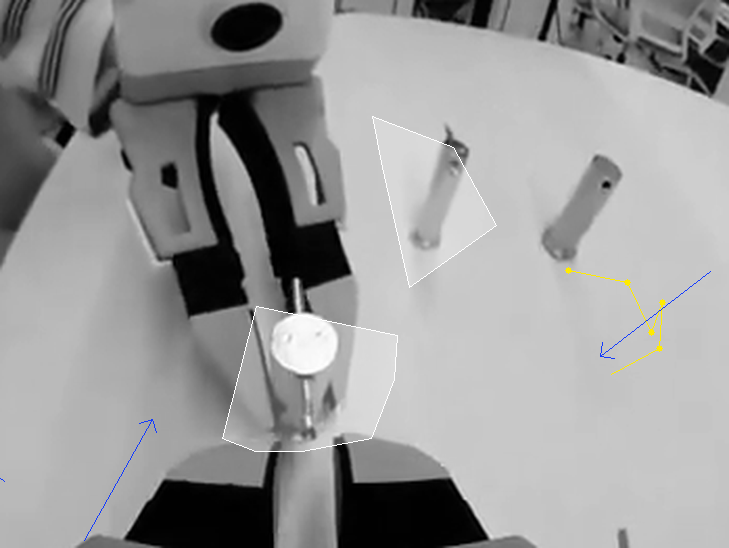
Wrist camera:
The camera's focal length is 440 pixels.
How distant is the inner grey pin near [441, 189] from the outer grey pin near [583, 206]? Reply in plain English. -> The vector from the outer grey pin near [583, 206] to the inner grey pin near [441, 189] has a length of 8.6 cm.
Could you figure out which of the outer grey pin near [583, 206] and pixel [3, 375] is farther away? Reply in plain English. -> Checking the outer grey pin near [583, 206] against pixel [3, 375], the farther from the camera turns out to be the outer grey pin near [583, 206].
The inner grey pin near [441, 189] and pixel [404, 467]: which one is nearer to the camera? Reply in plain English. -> Of pixel [404, 467] and the inner grey pin near [441, 189], the one nearer the lens is pixel [404, 467].
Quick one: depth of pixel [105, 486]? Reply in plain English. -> Pixel [105, 486] appears at a camera distance of 13.9 cm.
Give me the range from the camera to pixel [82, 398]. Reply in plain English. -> The depth of pixel [82, 398] is 15.8 cm.
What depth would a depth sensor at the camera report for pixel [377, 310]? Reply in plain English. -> The range from the camera to pixel [377, 310] is 21.1 cm.
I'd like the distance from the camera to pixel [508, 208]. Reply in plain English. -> The z-distance from the camera to pixel [508, 208] is 27.1 cm.
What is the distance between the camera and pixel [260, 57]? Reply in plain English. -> Pixel [260, 57] appears at a camera distance of 13.3 cm.
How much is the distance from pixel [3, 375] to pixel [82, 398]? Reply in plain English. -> Measured in 3D, the distance from pixel [3, 375] to pixel [82, 398] is 4.7 cm.
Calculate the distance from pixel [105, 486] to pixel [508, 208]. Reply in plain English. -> The estimated distance from pixel [508, 208] to pixel [105, 486] is 26.5 cm.
